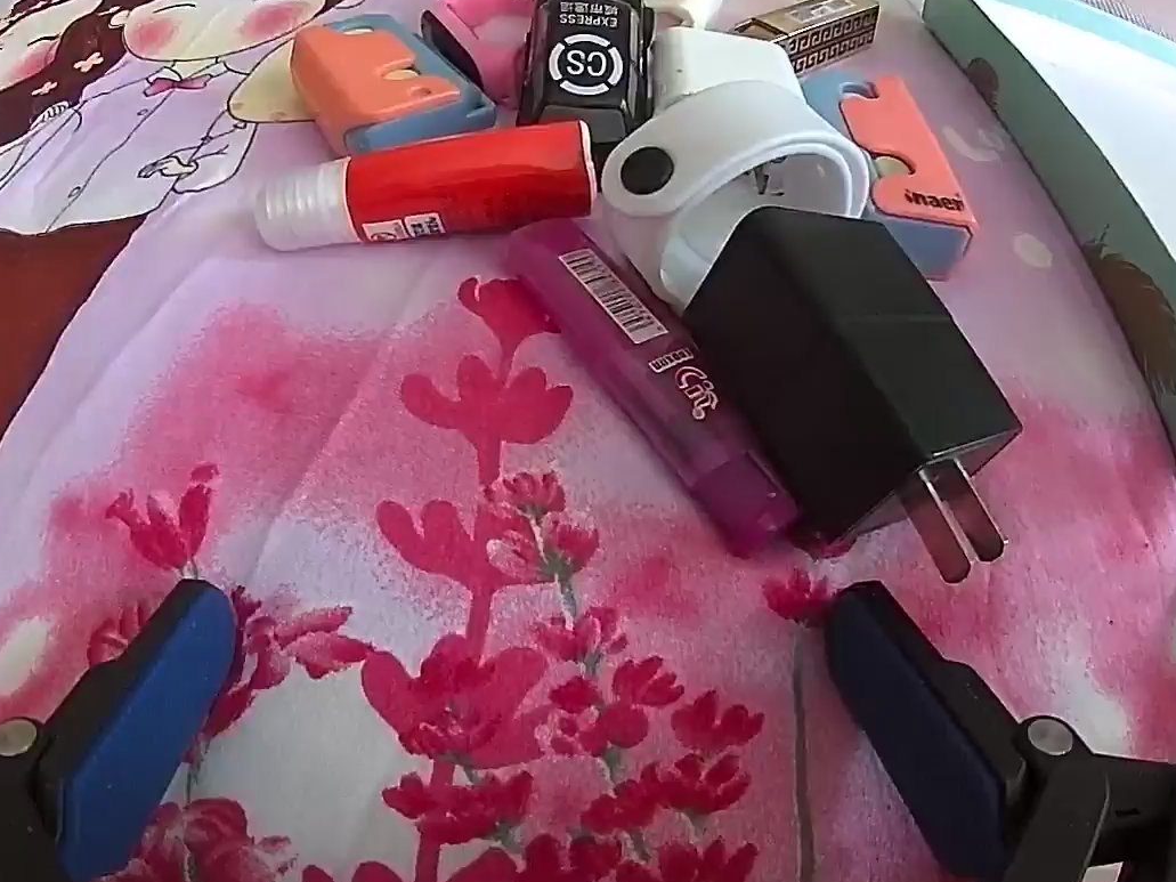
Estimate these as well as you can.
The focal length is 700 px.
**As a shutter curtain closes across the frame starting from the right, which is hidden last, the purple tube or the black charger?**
the purple tube

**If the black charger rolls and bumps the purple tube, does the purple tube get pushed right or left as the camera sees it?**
left

